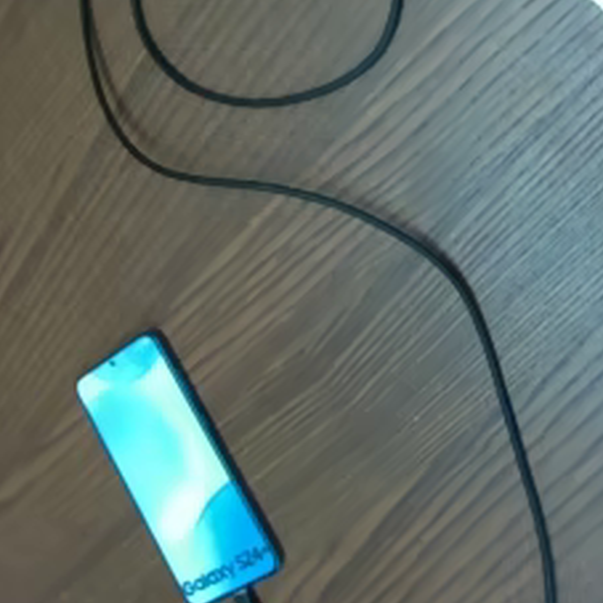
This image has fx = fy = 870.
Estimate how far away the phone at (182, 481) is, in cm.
51.6
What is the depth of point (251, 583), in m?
0.503
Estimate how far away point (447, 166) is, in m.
0.446
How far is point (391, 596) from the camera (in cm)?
47.3
